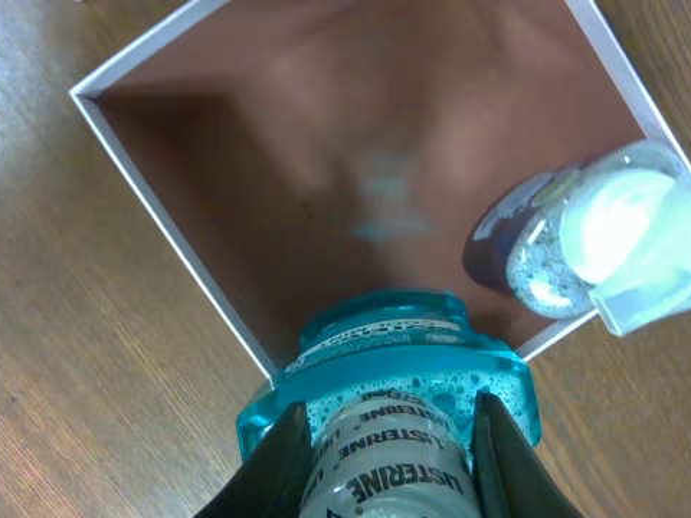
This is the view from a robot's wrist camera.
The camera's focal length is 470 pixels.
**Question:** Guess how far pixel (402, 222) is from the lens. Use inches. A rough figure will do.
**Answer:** 11 inches

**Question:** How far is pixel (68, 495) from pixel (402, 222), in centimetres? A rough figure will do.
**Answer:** 27 centimetres

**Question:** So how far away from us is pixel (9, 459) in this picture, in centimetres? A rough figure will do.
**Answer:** 30 centimetres

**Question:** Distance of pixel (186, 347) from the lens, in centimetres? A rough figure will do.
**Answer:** 29 centimetres

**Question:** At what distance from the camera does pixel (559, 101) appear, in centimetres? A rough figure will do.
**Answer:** 23 centimetres

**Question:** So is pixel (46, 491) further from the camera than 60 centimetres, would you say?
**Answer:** Nope

